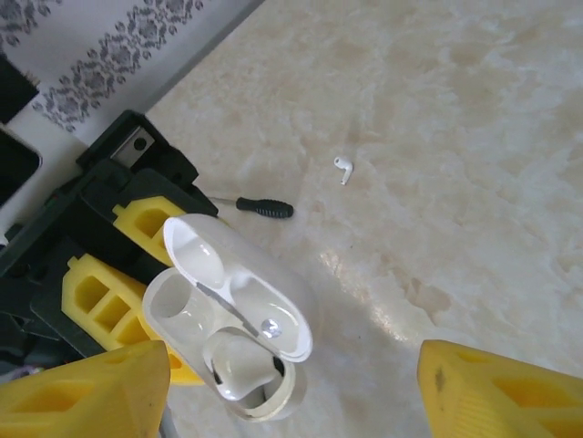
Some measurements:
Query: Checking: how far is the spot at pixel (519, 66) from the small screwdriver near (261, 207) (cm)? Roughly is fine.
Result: Approx. 31 cm
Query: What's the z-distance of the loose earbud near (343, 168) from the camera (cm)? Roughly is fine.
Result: Approx. 40 cm
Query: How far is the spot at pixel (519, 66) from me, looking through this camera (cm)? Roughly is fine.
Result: Approx. 37 cm
